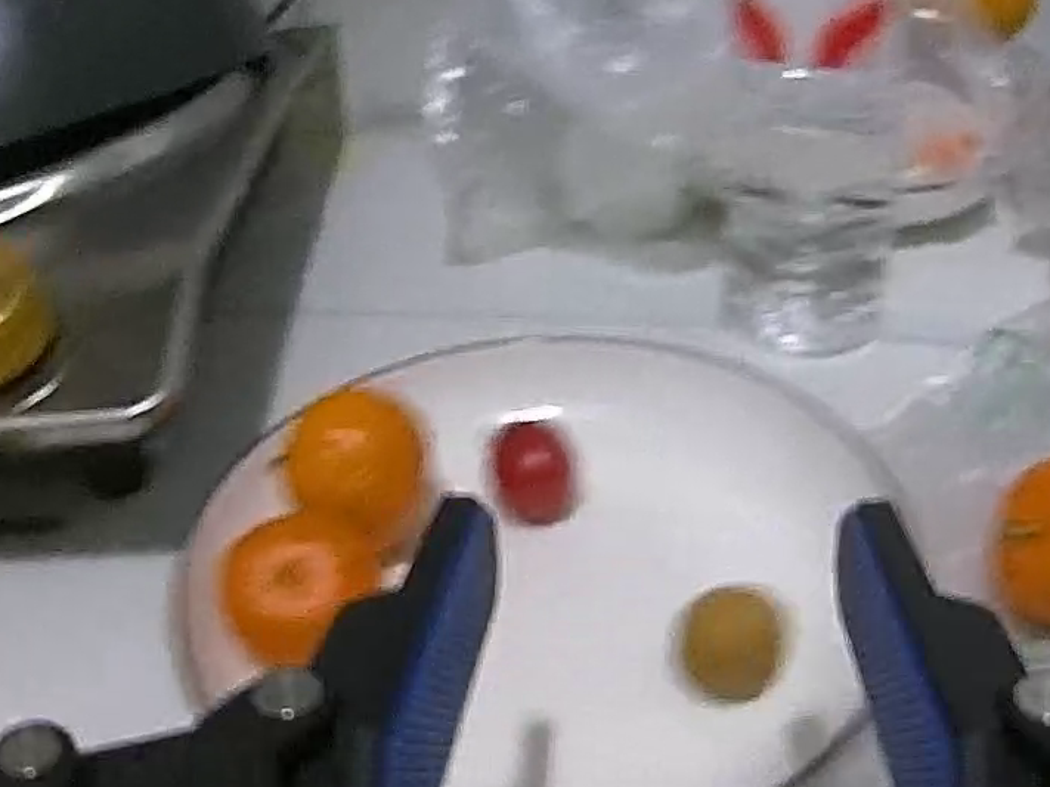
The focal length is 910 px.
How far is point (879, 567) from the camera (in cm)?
10.2
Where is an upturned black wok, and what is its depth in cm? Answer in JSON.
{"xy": [16, 55], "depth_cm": 29.0}
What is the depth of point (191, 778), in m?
0.062
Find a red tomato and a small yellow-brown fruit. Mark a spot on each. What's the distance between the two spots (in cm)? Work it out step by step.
Red tomato: pixel (536, 468), depth ≈ 23.3 cm
Small yellow-brown fruit: pixel (733, 641), depth ≈ 18.1 cm
Difference in the image plane ≈ 5.5 cm
Depth difference = 23.3 − 18.1 = 5.2 cm
Total distance = √(difference in the image plane² + depth difference²) = √(5.5² + 5.2²) = 7.6 cm
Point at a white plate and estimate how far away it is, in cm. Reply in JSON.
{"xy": [652, 380], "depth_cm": 27.2}
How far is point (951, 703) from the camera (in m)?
0.078
